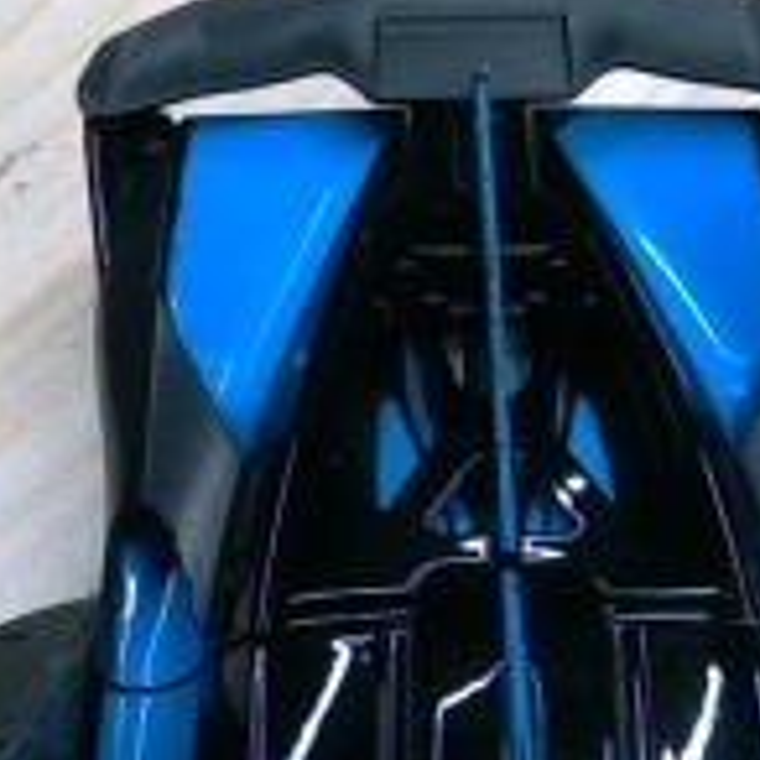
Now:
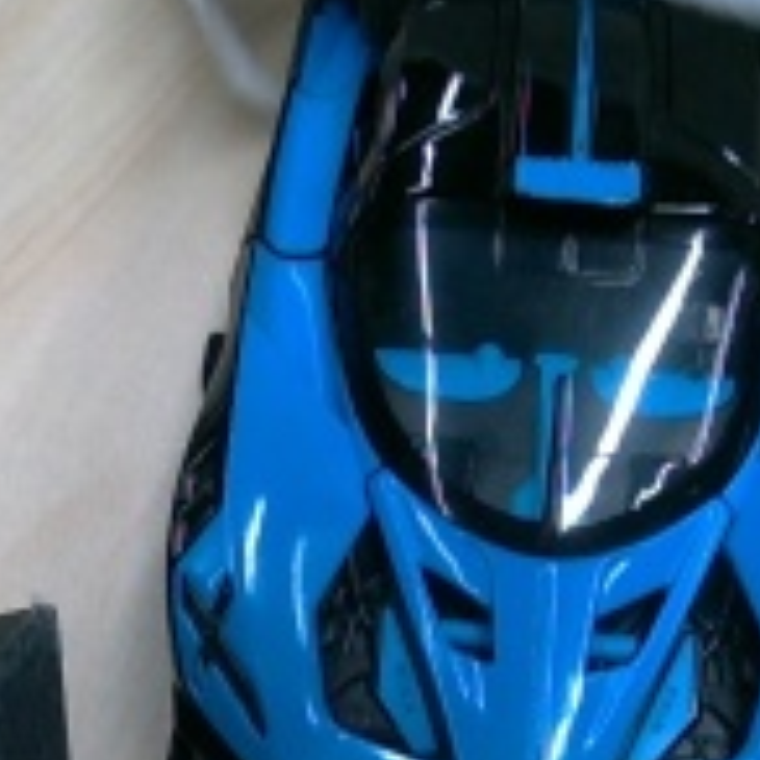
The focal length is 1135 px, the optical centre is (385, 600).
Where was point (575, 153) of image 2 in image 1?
moved
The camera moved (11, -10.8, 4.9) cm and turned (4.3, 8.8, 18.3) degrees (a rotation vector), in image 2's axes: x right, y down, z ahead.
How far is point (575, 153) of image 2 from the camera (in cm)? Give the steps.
In image 1: it moved, so can't triangulate
Estimated depth ≈ 9.9 cm
